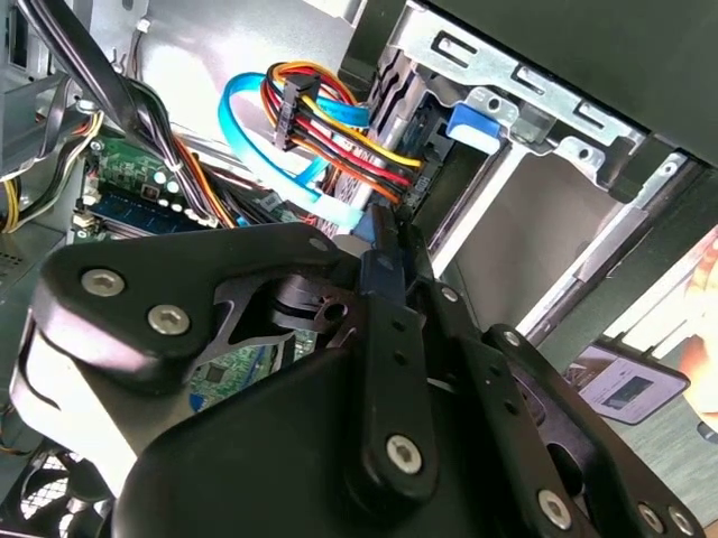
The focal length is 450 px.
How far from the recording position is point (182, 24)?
0.854 ft

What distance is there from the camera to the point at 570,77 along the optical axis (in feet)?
0.385

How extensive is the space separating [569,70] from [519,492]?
104 mm

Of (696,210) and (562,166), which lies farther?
(562,166)

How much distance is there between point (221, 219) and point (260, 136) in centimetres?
7.4

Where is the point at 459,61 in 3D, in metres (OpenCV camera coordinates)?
(0.027, -0.055, 0.119)

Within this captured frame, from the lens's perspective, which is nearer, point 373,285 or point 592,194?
point 373,285

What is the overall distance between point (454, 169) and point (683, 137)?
0.217ft

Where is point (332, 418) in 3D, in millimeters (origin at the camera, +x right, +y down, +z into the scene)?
(-4, 25, 73)

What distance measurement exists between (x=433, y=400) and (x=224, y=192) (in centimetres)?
19.7

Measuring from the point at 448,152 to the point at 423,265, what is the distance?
4.2 centimetres

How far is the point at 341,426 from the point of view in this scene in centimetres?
7.2

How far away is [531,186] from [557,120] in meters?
0.109

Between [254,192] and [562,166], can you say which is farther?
[254,192]

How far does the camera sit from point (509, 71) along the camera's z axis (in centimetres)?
11.9

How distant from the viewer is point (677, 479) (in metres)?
2.197

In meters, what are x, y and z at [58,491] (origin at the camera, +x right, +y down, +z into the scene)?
(-0.217, 0.164, 0.318)

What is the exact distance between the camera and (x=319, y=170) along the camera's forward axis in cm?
24.6

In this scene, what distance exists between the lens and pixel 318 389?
77mm

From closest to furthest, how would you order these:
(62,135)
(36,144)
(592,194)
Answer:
(592,194) < (36,144) < (62,135)

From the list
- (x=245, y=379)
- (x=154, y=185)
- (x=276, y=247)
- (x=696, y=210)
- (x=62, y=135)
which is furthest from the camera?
(x=245, y=379)

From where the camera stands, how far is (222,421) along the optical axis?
0.064 m

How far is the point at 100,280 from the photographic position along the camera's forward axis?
0.237 ft
